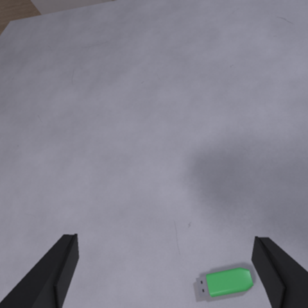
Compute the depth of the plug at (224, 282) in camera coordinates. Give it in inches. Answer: 9.0
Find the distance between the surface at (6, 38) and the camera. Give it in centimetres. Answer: 63.1
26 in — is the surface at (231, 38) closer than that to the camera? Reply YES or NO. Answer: YES
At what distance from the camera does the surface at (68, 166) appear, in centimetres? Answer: 36.8
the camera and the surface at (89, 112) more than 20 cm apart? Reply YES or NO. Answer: YES
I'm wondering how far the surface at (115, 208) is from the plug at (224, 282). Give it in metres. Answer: 0.132
